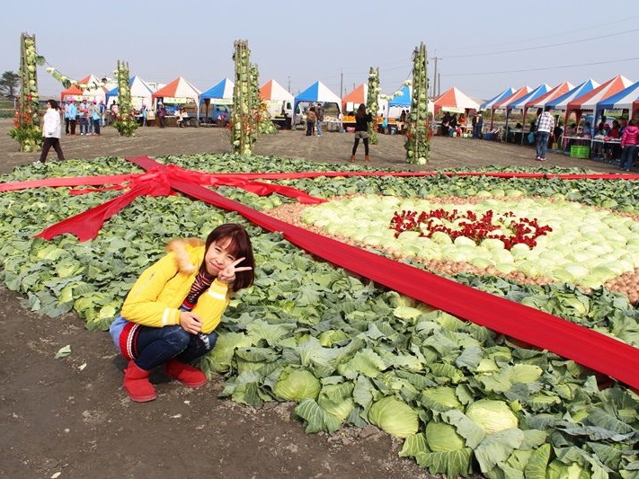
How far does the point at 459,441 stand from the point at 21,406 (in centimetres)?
262

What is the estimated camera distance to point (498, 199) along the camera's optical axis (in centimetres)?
1035

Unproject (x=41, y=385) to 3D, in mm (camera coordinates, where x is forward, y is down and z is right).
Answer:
(3890, 959, -1819)

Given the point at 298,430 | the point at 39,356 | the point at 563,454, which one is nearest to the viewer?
the point at 563,454

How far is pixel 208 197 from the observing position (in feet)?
28.7

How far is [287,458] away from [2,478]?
1414mm

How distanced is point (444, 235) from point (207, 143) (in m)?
22.7

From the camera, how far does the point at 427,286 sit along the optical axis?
470 cm

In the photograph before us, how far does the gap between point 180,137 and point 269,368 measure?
100 ft

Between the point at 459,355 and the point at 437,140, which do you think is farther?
the point at 437,140

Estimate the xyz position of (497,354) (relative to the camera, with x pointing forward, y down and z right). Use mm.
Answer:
(3841, 752, 1164)

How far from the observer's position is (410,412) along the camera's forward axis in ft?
10.9

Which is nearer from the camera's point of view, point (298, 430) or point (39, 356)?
point (298, 430)

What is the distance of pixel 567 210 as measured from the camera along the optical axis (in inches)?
363

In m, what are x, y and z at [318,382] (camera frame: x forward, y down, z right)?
(3.59, 0.87, -0.01)

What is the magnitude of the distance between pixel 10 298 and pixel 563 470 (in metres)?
4.90

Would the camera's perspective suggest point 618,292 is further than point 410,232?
No

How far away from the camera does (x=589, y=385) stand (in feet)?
11.1

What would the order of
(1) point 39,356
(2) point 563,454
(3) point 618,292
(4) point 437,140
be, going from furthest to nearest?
(4) point 437,140 → (3) point 618,292 → (1) point 39,356 → (2) point 563,454

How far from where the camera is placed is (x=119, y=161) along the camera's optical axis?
566 inches

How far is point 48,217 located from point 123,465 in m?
5.81

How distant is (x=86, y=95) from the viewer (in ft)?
162

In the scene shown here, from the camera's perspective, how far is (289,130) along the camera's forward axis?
1808 inches
